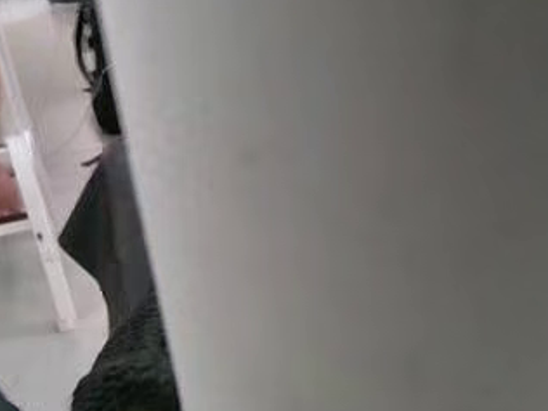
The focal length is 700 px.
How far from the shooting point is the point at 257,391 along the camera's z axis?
0.063 metres

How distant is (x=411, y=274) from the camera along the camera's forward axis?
5.3cm

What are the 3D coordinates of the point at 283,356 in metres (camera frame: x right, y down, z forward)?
(0.001, 0.013, 0.060)

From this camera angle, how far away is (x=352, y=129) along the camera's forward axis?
0.050 meters

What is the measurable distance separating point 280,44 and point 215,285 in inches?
0.86

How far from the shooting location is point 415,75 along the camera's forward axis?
0.154 ft

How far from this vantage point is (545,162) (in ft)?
0.157

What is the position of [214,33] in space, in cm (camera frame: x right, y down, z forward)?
(-0.4, -1.3, 5.1)

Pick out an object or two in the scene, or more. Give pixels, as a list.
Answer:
- stool (42, 229)

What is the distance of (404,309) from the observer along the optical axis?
5.4 centimetres

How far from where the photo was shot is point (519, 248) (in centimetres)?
5.1

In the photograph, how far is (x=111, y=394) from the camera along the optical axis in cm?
7.2
